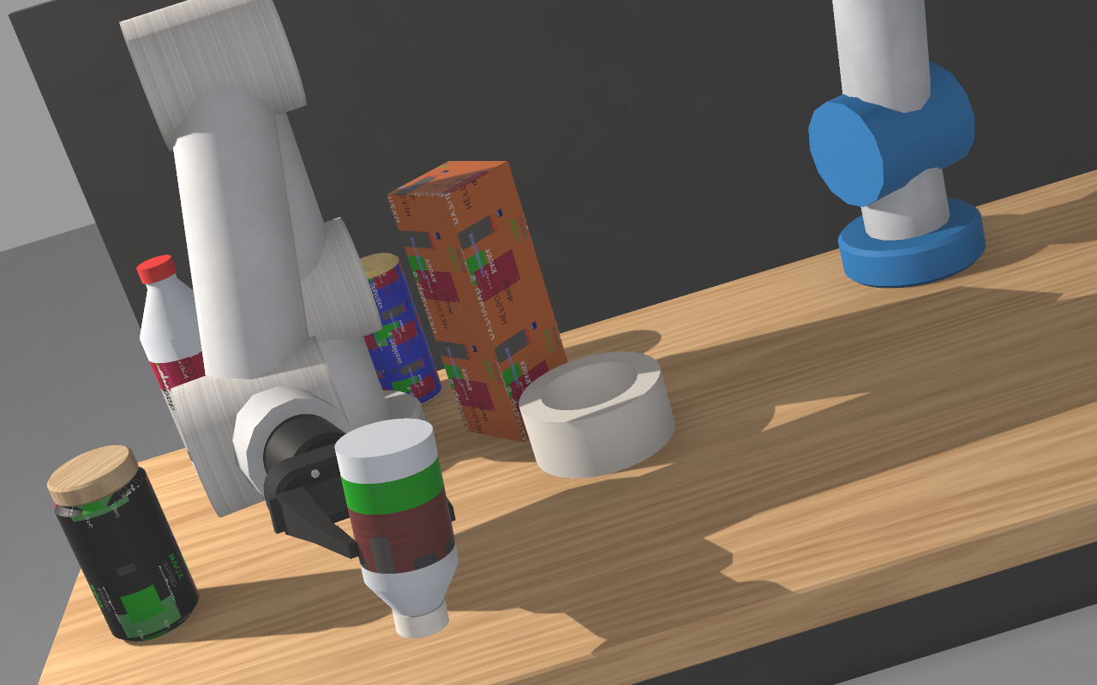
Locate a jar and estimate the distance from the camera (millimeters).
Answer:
(123, 543), 979 millimeters

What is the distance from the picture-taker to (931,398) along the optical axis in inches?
40.17

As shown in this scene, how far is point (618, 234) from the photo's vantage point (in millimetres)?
1610

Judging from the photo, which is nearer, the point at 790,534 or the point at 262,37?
the point at 790,534

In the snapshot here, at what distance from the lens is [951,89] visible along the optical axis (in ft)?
3.874

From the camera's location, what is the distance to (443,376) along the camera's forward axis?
1.305 metres

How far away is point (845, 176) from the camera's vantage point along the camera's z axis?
1.202 meters

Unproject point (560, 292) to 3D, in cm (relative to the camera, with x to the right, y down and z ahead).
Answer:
(1.3, -5.7, 162.7)

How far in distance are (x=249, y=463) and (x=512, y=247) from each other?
0.969 ft

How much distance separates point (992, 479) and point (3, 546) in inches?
100.62

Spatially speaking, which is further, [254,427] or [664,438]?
[664,438]

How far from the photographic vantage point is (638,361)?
1098 mm

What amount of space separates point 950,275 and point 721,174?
1.464 ft

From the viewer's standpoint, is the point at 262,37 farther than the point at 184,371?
No

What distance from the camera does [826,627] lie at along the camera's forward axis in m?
1.835

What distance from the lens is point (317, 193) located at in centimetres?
155.2

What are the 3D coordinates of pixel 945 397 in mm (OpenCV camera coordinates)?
(283, 39, 1016)

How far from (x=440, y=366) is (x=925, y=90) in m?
0.686
